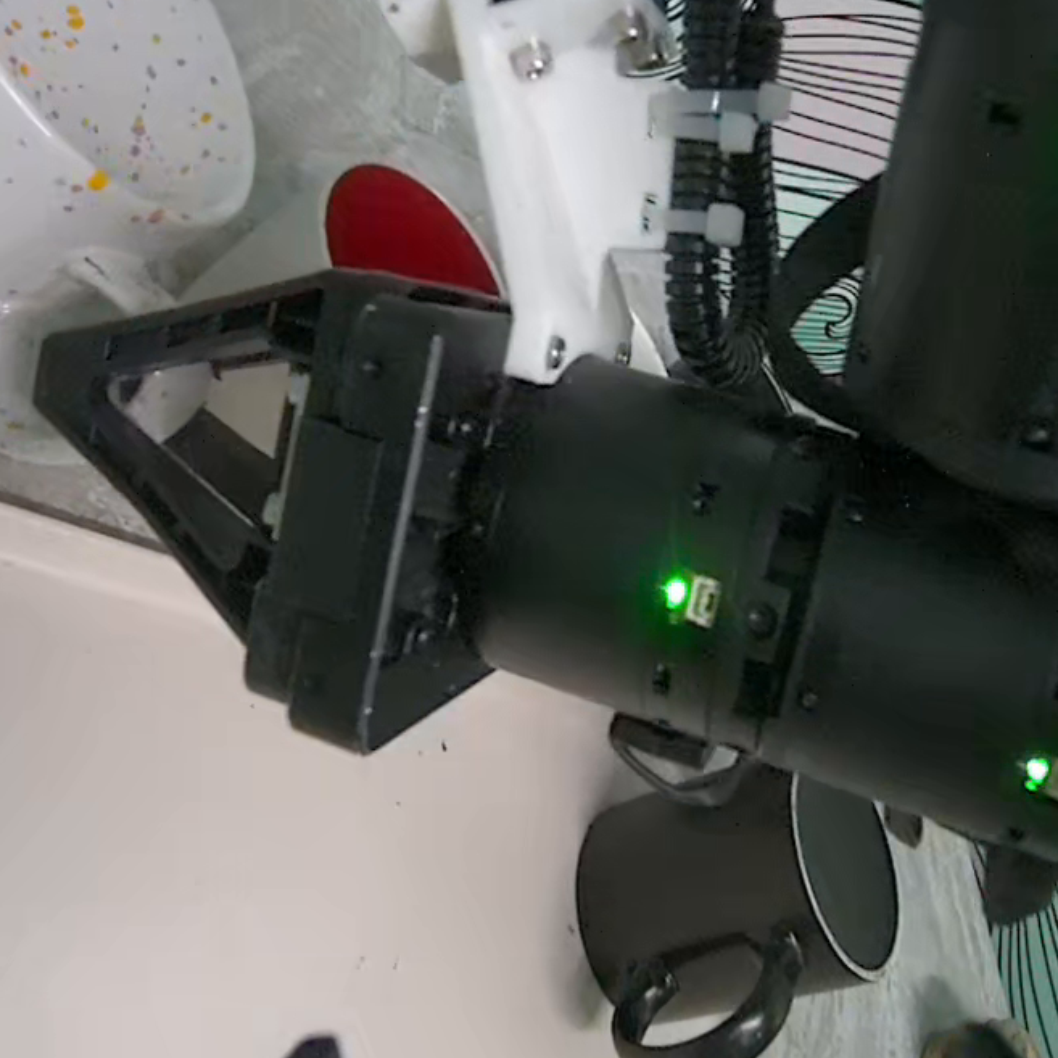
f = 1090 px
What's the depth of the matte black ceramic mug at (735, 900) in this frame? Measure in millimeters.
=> Roughly 376 millimeters.
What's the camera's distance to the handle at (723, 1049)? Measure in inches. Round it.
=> Roughly 13 inches.
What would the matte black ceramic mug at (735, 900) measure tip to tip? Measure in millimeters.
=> Roughly 117 millimeters.
